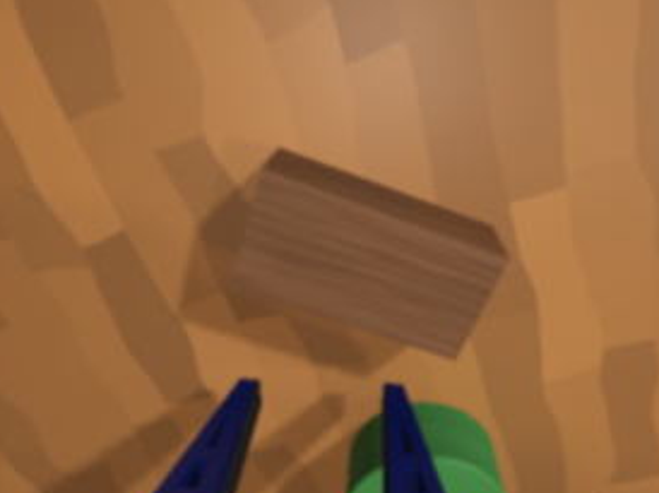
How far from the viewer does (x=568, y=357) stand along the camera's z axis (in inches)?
5.25

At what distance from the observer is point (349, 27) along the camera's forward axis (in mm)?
114

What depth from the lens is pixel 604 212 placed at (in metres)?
0.121

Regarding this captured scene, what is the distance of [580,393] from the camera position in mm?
137

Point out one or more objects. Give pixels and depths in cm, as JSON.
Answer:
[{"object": "block", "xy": [366, 256], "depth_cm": 10.9}, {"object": "cylinder", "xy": [458, 470], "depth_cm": 12.2}]

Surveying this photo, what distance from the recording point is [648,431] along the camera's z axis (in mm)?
139

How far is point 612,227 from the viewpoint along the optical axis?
0.399 ft
